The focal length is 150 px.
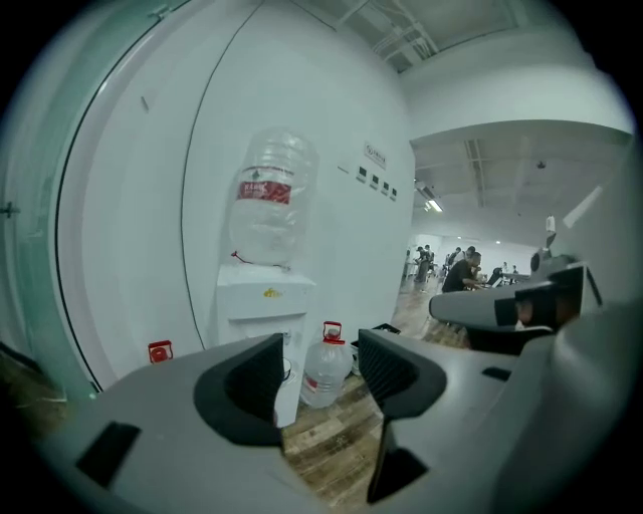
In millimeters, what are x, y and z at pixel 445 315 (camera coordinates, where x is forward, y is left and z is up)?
(117, -119, -56)

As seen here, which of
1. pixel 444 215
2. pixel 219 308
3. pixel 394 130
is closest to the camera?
pixel 219 308

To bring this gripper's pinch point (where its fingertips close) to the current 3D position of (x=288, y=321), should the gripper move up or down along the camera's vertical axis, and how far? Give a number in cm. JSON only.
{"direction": "down", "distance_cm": 15.9}

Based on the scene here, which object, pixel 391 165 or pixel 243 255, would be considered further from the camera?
pixel 391 165

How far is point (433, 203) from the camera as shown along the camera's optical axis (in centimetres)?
454.7

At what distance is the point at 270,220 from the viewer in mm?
393

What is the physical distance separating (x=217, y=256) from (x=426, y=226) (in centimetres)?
626.1

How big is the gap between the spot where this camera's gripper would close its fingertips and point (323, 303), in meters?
0.79

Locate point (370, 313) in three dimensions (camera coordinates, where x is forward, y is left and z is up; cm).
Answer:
(120.0, -40.8, -47.5)

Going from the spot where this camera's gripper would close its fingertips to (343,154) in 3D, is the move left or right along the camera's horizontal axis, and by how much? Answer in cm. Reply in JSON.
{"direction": "right", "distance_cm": 11.5}

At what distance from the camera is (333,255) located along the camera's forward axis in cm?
85.3

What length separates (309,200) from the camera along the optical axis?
1.533 ft

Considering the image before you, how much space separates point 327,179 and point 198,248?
66.9cm

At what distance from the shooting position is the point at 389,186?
1064 millimetres

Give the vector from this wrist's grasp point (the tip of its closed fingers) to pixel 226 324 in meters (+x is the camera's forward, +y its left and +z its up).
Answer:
(0.225, 0.253, -0.121)

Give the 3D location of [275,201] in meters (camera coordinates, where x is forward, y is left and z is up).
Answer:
(0.388, 0.125, 0.153)

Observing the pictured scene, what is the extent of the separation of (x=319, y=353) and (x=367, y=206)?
3.044 feet

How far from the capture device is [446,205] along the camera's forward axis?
472.9 centimetres

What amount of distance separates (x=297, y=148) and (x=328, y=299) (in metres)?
0.77

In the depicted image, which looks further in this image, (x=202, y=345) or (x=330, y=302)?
(x=330, y=302)

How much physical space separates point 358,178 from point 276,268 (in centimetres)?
76.4

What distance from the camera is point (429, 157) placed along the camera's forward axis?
2.51m

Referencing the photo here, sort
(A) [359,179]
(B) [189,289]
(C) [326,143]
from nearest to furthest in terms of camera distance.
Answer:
(B) [189,289], (C) [326,143], (A) [359,179]

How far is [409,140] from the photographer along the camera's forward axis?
118.0 centimetres

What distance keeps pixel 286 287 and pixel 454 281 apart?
2831 millimetres

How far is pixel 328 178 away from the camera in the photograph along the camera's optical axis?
74.4 cm

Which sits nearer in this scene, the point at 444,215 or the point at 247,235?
the point at 247,235
